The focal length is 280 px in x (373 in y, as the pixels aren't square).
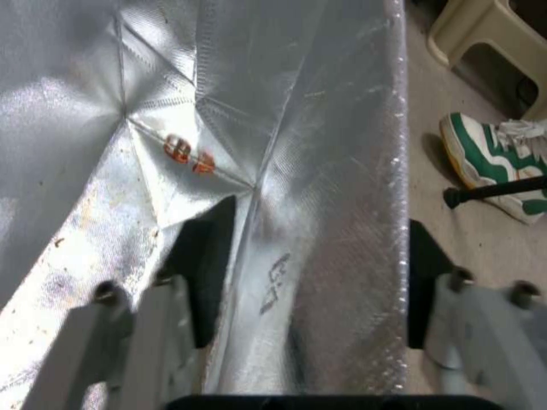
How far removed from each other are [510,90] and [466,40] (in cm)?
20.2

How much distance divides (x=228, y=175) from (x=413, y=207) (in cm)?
29.9

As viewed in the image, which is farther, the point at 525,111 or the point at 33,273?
the point at 525,111

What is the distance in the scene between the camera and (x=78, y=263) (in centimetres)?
27.4

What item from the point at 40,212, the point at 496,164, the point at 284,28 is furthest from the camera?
the point at 496,164

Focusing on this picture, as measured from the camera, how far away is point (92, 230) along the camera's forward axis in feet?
0.951

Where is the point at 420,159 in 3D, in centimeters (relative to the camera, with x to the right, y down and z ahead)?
(26.4, -6.3, 49.9)

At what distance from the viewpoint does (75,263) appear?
0.273m

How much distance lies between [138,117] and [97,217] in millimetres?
109

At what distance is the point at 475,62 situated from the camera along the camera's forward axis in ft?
2.456

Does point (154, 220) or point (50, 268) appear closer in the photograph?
point (50, 268)

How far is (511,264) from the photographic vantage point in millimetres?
463

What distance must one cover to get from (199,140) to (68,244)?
0.167m

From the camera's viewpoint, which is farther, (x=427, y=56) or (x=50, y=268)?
(x=427, y=56)

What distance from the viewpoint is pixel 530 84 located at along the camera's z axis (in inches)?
28.91

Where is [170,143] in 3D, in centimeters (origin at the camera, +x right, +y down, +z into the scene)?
(-13.6, -6.1, 35.9)

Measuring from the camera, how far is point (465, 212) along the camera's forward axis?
478 millimetres

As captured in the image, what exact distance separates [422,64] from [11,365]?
78.5cm

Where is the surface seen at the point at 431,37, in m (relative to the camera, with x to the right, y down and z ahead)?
(0.410, -0.331, 0.715)

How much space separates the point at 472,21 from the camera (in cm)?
67.8

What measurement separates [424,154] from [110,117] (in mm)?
509

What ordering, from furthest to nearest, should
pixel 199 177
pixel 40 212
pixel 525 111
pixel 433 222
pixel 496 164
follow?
pixel 525 111 → pixel 496 164 → pixel 433 222 → pixel 199 177 → pixel 40 212

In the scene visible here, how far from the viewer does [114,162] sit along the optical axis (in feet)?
1.069
